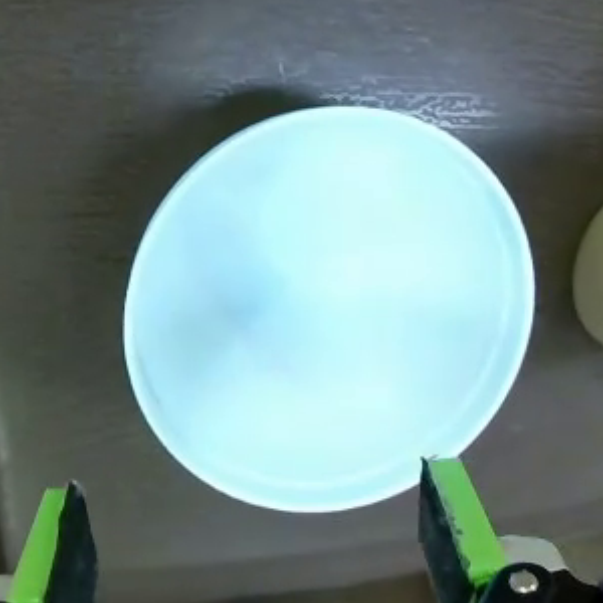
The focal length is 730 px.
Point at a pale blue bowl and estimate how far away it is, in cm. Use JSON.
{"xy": [332, 300], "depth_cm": 20.8}
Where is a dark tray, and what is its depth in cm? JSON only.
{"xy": [77, 15], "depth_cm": 21.4}
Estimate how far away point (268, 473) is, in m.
0.20
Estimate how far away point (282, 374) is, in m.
0.21
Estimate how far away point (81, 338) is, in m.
0.24
